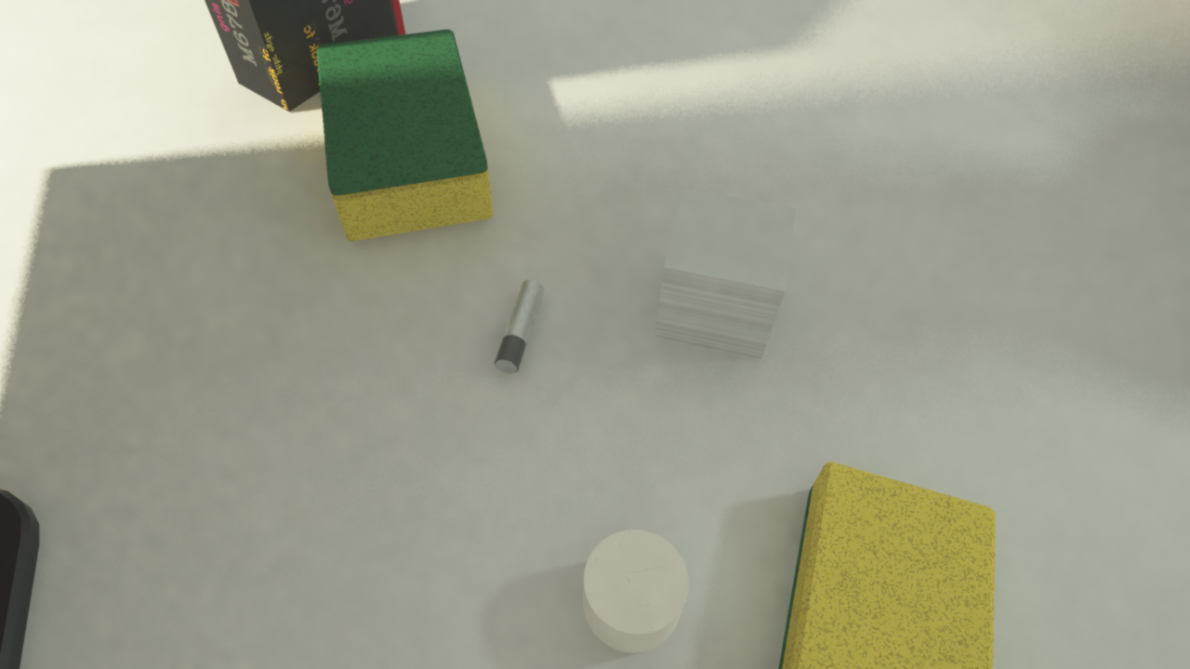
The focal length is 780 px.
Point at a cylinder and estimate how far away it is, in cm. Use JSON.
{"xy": [634, 590], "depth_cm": 25.5}
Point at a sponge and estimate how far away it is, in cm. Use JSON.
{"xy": [401, 135], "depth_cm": 36.2}
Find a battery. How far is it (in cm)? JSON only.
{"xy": [519, 327], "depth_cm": 33.2}
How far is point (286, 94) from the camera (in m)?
0.418
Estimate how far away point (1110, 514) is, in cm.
29.9
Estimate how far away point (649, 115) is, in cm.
43.1
